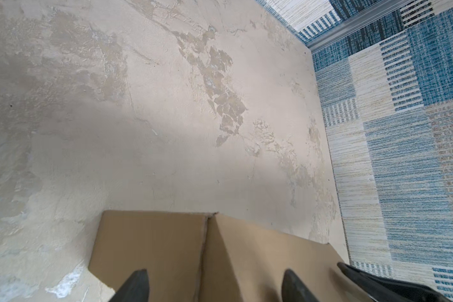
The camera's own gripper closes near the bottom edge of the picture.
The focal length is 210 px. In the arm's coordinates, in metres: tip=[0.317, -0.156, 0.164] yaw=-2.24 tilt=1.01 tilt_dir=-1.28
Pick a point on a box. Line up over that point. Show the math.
Box: pixel (151, 240)
Going straight down, the gripper lands at: (210, 283)
Offset right in the picture: about -0.004 m
Offset up in the picture: about 0.016 m
Picture right, in the arm's axes = (cos(yaw), sin(yaw)) = (cos(-2.24), sin(-2.24)) = (-0.620, -0.784)
Picture up, in the arm's axes = (-sin(yaw), cos(yaw)) = (0.784, -0.620)
Move = offset right * picture right + offset up * picture up = -0.004 * (-0.620, -0.784) + 0.016 * (0.784, -0.620) = (0.015, -0.007) m
Target = tip + move = (0.317, -0.156) + (0.015, -0.007) = (0.332, -0.163) m
Distance to move = sqrt(0.015^2 + (-0.007)^2) = 0.017 m
Lined up before the move (within 0.02 m)? 0.017 < 0.02, so yes
